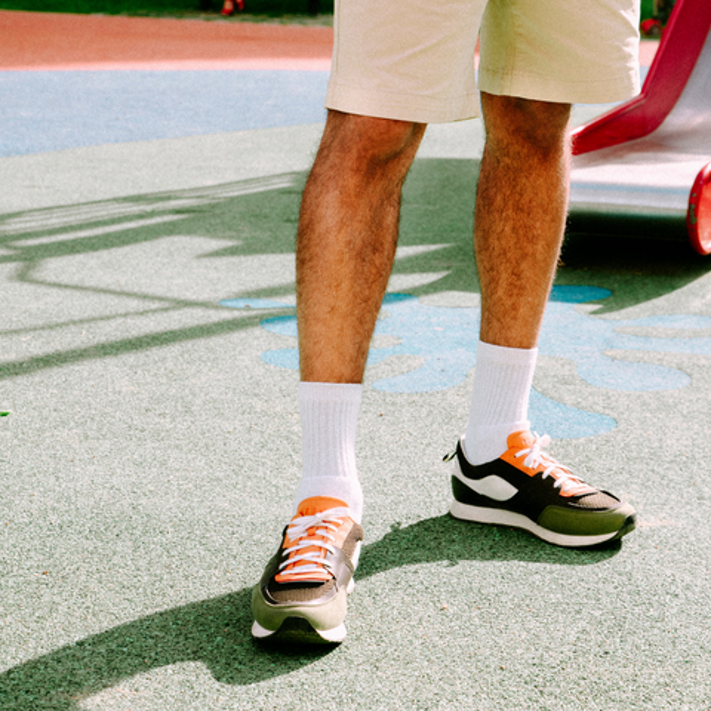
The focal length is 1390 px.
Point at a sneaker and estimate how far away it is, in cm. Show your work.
Pixel: (536, 496)
Edge pixels: (446, 459), (633, 526)
Apparent size = √((633 − 446)² + (526 − 459)²) = 199 px
Actual size ≈ 27.2 cm
Distance = focal length × actual size / apparent size = 1390 × 27.2 / 199 = 190.0 cm
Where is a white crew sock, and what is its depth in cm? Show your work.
Pixel: (329, 443)
Edge pixels: (326, 382), (354, 520)
Apparent size = √((354 − 326)² + (520 − 382)²) = 141 px
Actual size ≈ 17.8 cm
Distance = focal length × actual size / apparent size = 1390 × 17.8 / 141 = 175.5 cm
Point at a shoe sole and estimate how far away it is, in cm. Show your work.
Pixel: (535, 528)
Edge pixels: (449, 511), (631, 531)
Apparent size = √((631 − 449)² + (531 − 511)²) = 183 px
Actual size ≈ 25.5 cm
Distance = focal length × actual size / apparent size = 1390 × 25.5 / 183 = 193.7 cm
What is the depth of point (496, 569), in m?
1.814
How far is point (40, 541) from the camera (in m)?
1.856
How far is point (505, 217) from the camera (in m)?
1.942
